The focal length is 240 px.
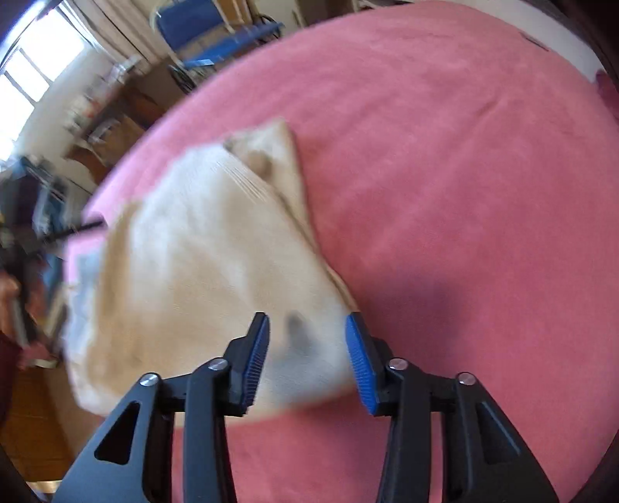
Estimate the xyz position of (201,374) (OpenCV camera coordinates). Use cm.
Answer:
(-3.4, 3.7, 6.5)

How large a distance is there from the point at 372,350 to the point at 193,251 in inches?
5.45

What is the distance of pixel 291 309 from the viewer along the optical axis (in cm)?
13.3

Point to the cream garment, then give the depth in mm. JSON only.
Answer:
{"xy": [201, 263], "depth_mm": 156}

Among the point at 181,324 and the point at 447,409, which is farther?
the point at 181,324

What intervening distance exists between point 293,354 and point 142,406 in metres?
0.089

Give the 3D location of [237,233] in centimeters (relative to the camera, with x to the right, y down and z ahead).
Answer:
(-4.6, -1.7, 15.4)

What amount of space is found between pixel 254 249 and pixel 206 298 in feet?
0.154

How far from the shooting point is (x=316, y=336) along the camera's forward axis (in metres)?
0.126

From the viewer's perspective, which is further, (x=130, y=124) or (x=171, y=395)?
(x=130, y=124)

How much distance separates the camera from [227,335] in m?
0.138

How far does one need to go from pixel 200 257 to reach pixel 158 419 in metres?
0.122

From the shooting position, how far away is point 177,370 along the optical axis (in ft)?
0.459

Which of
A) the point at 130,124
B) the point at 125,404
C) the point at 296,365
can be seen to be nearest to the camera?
the point at 125,404

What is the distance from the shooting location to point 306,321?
0.129 metres

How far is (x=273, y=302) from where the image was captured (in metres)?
0.136

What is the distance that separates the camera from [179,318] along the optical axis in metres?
0.150

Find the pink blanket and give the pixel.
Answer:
[444,174]

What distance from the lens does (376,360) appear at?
76mm
